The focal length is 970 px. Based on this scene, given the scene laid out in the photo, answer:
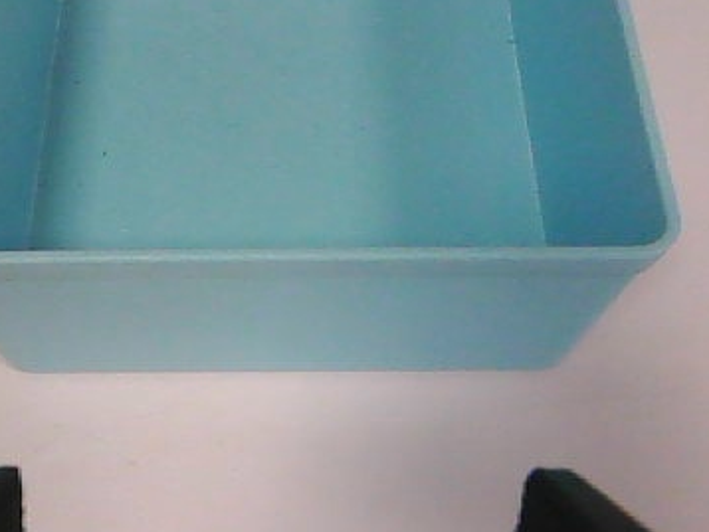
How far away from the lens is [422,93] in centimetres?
44.3

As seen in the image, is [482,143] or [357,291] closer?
[357,291]

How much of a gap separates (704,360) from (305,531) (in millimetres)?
169

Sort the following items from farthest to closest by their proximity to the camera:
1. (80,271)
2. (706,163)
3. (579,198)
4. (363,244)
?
(706,163)
(363,244)
(579,198)
(80,271)

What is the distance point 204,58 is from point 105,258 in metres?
0.191

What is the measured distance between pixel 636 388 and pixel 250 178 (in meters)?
0.179

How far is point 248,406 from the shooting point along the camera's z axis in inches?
14.57

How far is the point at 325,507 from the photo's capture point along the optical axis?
351 mm

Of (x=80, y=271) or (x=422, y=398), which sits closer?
(x=80, y=271)

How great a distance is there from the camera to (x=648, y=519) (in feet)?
1.166

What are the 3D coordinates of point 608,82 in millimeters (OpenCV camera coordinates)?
(87, -63, 346)

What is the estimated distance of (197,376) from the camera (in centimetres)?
37.5

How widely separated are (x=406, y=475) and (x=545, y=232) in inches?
4.66

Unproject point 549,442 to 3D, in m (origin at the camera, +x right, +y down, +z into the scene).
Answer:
(0.073, 0.066, 0.368)

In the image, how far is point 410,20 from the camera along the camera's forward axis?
466mm

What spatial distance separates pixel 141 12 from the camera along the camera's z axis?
464 millimetres

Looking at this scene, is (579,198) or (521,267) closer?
(521,267)

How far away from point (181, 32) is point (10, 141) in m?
0.110

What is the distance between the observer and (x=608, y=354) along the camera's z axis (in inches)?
15.27

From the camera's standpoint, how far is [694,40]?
47.4 cm

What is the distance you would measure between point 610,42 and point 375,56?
0.135m

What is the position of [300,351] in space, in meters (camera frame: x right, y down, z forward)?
(-0.020, 0.032, 0.357)

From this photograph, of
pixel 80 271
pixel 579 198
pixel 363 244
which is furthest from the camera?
pixel 363 244
